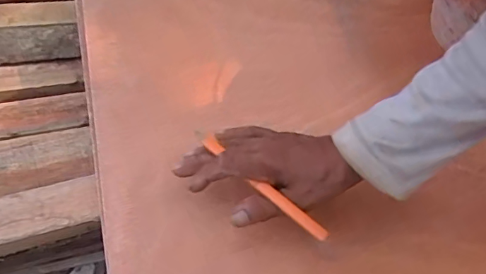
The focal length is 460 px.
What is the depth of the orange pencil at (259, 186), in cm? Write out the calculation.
Edges: (197, 130), (325, 239)
Real span parallel to the image plane ~ 15.5 cm
Span in the image = sqrt((325 - 197)**2 + (239 - 130)**2) = 168 px
Distance = focal length * real span / span in the image = 460 * 15.5 / 168 = 42.4 cm
